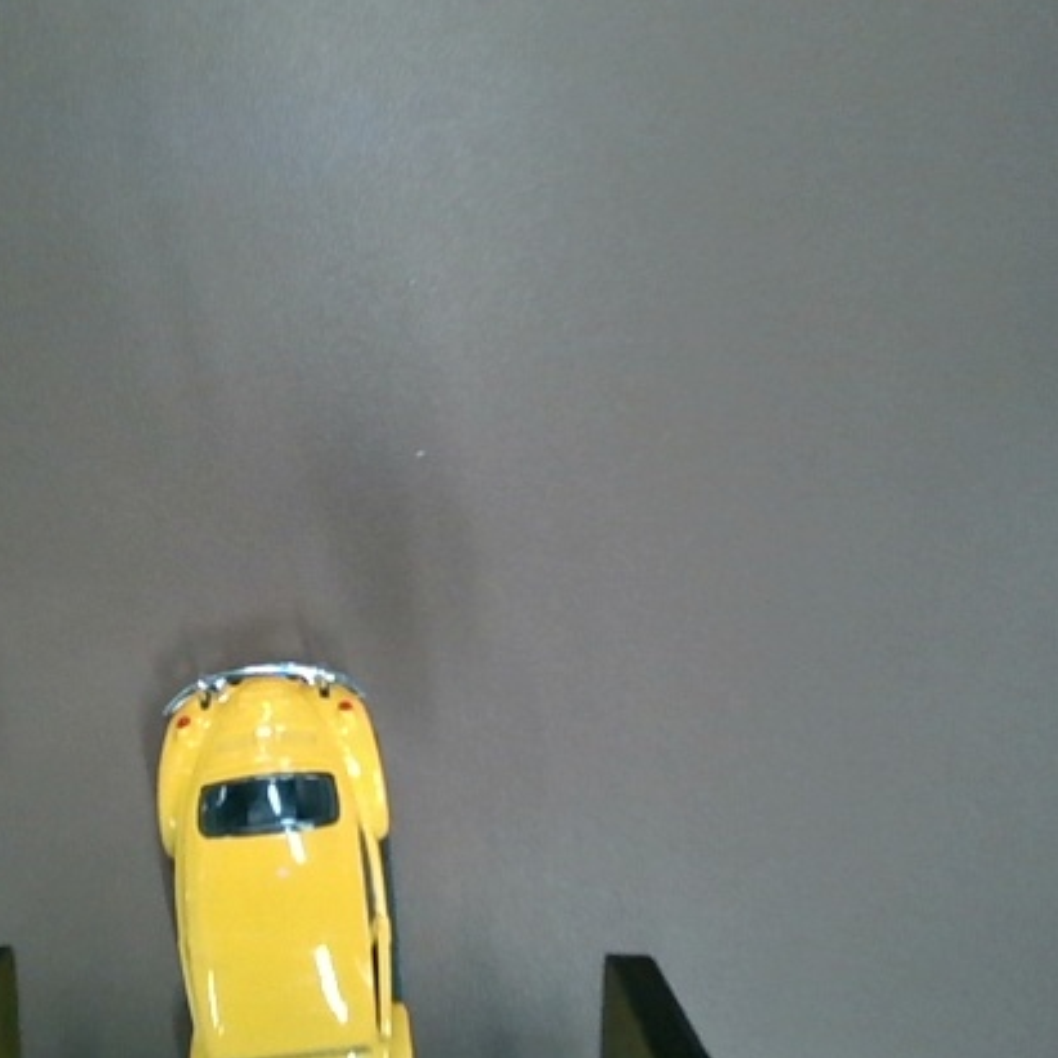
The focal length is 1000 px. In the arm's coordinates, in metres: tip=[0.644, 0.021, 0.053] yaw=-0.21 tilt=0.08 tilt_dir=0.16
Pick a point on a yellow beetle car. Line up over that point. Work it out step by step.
Yellow beetle car: pixel (271, 804)
Where the gripper would land: (316, 910)
Error right in the image ≈ -0.008 m
Error up in the image ≈ 0.021 m
Image right, in the arm's axes = (cos(yaw), sin(yaw)) = (cos(-0.21), sin(-0.21)) = (0.978, -0.208)
Image up, in the arm's axes = (-sin(yaw), cos(yaw)) = (0.208, 0.978)
Move = error right × image right + error up × image up = -0.008 × (0.978, -0.208) + 0.021 × (0.208, 0.978) = (-0.003, 0.022) m
Goal = tip + move = (0.644, 0.021) + (-0.003, 0.022) = (0.641, 0.043) m
Length of the move = √((-0.003)² + 0.022²) = 0.022 m
Lined up to begin with (within 0.02 m)? 0.022 ≥ 0.02, so no
